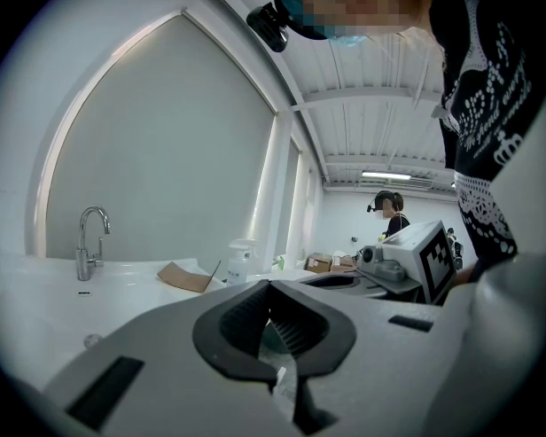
depth of point column 332, row 226	11 feet.
depth of point column 183, row 148	2 feet.
point column 302, row 95 distance from viewpoint	4 feet.
distance camera to point column 330, row 269	8 feet.
